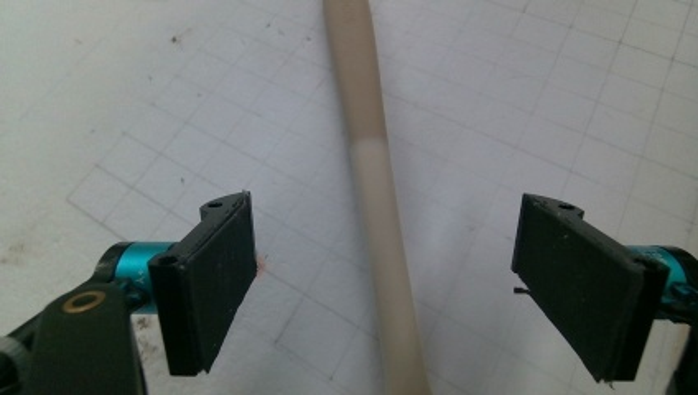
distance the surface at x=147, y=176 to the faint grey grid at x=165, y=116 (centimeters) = 3.4
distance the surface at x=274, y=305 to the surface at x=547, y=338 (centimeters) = 10.1
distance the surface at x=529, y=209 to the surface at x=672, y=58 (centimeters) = 14.3
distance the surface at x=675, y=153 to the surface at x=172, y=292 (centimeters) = 19.4
